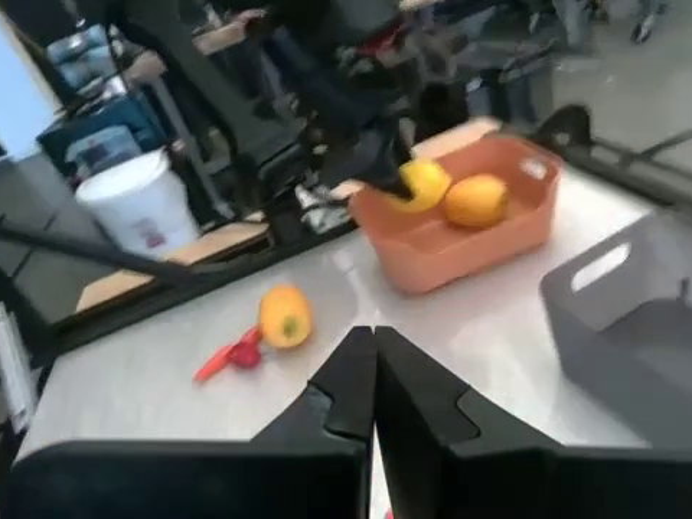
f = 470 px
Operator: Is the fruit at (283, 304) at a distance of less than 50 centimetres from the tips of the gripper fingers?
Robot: Yes
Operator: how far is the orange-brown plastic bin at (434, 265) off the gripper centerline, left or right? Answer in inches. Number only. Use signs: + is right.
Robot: 3.6
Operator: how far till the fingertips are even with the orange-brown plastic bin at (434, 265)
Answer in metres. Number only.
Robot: 0.342
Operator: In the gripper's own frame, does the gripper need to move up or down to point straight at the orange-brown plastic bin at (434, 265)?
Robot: down
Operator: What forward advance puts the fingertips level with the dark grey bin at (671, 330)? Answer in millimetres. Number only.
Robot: 227
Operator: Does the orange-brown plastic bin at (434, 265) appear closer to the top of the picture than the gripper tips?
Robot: Yes
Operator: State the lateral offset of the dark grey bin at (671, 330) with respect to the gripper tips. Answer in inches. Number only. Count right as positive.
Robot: 10.1
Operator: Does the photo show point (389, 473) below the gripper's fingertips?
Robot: Yes
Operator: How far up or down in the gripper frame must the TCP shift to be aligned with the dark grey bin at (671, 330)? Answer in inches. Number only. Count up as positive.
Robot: -4.8
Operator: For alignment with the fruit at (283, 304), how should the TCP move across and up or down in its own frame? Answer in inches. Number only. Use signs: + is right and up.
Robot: -2.3, -6.0
